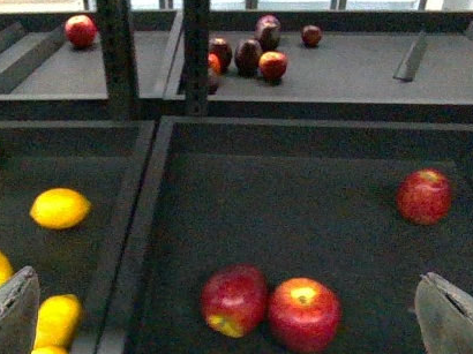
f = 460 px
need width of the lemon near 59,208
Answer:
Roughly 9.0 cm.
